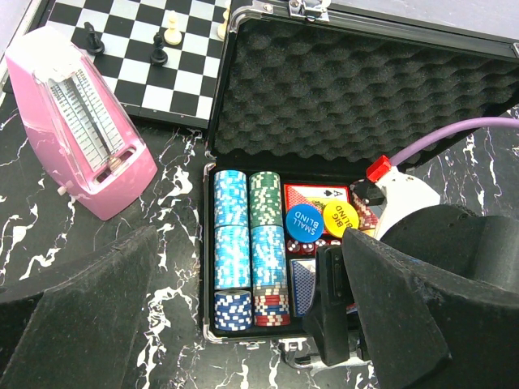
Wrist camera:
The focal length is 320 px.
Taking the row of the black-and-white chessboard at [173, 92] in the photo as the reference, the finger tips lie below it.
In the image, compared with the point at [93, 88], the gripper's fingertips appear lower.
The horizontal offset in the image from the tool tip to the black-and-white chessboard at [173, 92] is 10.7 cm to the left.
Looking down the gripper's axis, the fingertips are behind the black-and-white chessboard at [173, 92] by 30.2 cm.
